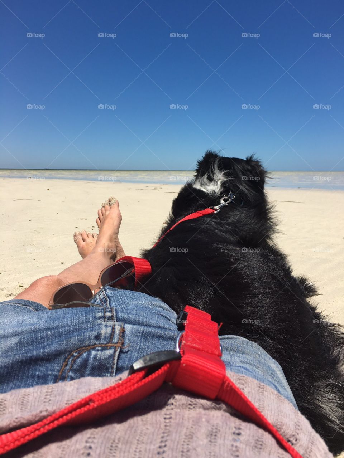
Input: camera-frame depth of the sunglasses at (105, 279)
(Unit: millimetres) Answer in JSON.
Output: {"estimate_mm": 543}
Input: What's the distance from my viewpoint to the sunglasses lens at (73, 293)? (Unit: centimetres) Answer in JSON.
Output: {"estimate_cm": 56.2}
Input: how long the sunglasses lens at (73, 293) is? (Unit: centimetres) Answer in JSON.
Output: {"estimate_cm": 5.8}
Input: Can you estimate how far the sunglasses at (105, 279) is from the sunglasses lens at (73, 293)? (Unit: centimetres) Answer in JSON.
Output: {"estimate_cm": 6.2}
